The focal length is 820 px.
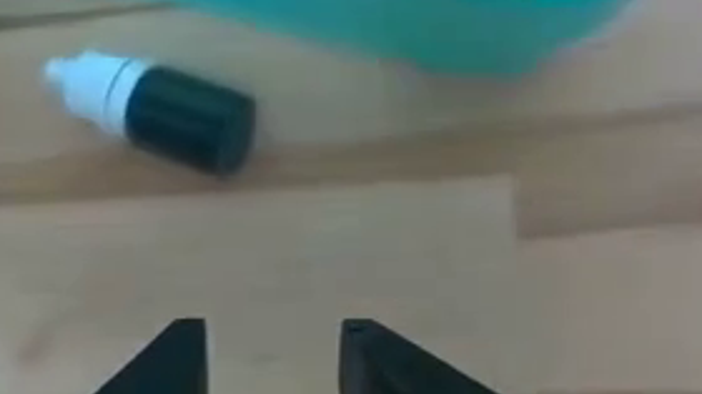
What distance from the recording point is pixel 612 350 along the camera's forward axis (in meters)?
0.17

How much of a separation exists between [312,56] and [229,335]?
6.3cm

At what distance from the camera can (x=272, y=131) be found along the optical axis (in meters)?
0.18

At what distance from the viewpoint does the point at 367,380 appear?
100mm

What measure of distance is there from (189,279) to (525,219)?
0.07m

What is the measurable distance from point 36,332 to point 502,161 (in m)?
0.11

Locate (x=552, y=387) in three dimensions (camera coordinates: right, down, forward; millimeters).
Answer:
(39, 37, 167)

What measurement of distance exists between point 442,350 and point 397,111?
5.0cm

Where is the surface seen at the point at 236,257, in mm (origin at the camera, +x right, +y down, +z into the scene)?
(-25, 13, 177)

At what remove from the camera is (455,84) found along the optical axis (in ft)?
0.58

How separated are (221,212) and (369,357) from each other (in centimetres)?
8.7

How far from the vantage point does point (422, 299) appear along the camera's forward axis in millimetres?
172

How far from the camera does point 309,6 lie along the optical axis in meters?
0.17

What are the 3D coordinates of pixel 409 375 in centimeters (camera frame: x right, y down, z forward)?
(0.6, 2.0, 9.1)

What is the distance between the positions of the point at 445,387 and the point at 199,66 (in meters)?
0.12

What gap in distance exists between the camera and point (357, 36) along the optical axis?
17.6 cm

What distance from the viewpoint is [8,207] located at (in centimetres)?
18.5

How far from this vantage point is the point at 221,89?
0.17 meters
